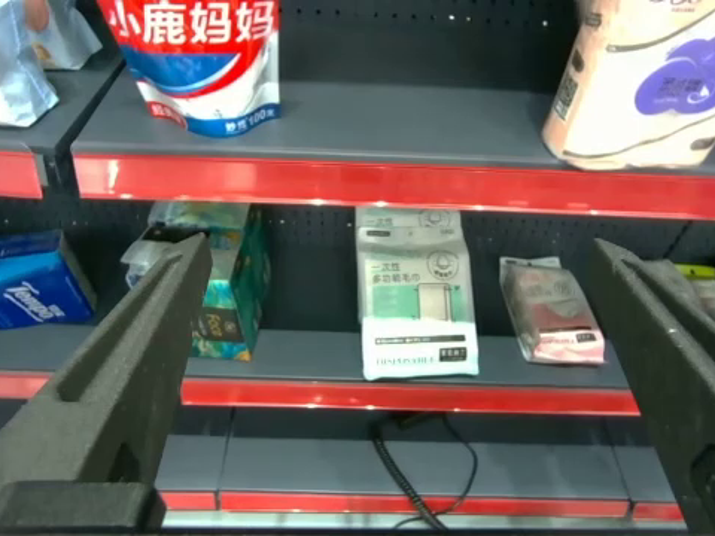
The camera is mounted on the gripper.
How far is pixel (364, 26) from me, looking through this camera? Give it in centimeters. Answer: The camera is 61.6 cm from pixel (364, 26).
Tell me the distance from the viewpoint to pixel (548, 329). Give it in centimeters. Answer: 74.0 cm.
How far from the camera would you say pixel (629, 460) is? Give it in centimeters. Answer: Estimated at 100.7 cm.
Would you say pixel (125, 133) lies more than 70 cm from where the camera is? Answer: no
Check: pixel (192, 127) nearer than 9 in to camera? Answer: no
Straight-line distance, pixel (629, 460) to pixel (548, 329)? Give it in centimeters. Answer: 49.6 cm or so.
